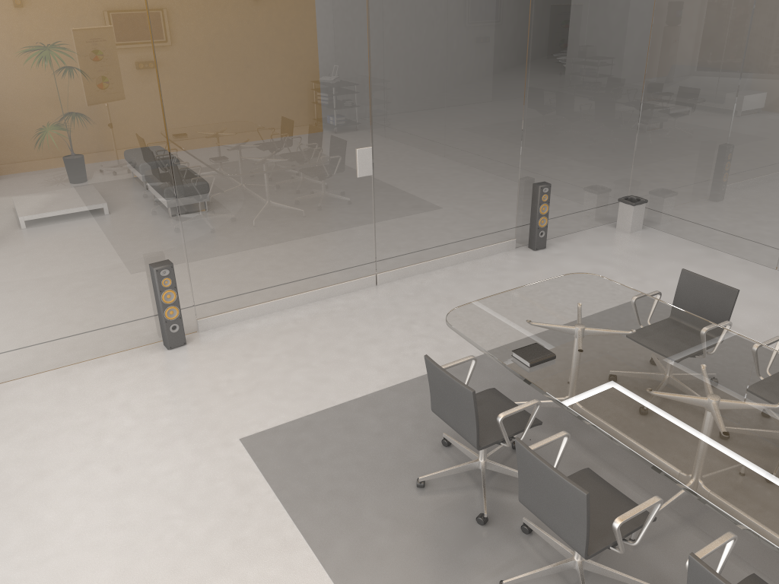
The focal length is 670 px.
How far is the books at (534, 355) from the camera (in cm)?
372.3
